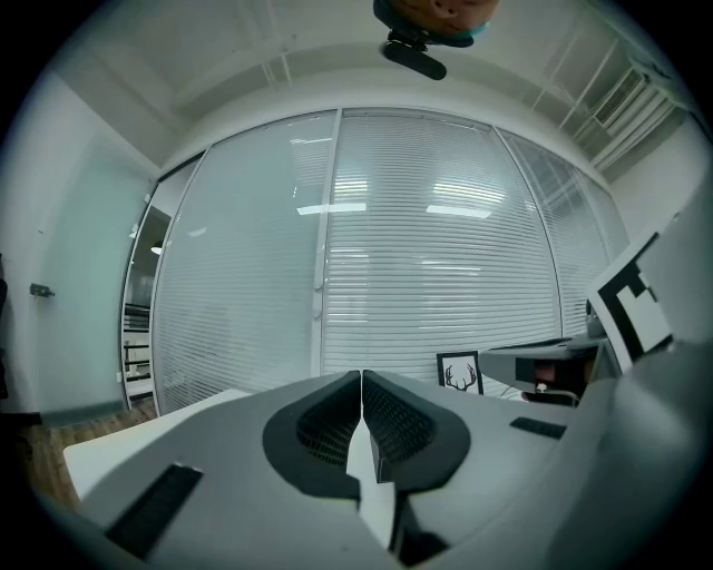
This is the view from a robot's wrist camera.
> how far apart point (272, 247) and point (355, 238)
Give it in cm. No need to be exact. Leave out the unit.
34
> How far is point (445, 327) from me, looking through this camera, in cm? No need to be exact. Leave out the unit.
54
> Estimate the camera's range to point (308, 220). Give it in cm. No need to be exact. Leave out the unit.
64
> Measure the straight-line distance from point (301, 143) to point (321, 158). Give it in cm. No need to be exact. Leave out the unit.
22
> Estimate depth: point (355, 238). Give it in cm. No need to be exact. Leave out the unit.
62
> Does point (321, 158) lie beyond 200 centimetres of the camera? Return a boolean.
False
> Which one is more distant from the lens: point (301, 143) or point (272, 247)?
point (301, 143)
